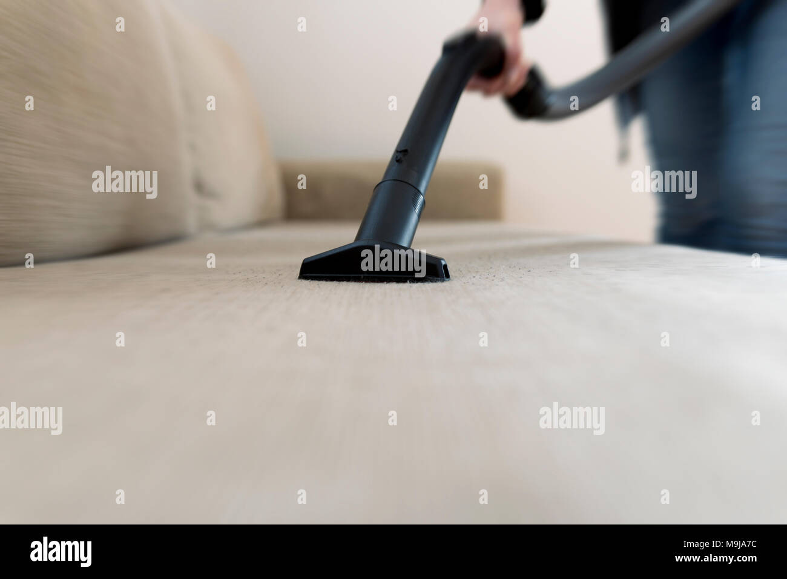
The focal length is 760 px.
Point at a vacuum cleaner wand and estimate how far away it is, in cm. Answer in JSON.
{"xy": [410, 178], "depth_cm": 73.2}
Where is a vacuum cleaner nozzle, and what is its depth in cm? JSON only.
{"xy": [374, 264], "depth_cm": 65.6}
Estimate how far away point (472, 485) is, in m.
0.354
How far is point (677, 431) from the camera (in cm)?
37.7
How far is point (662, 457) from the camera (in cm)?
36.4
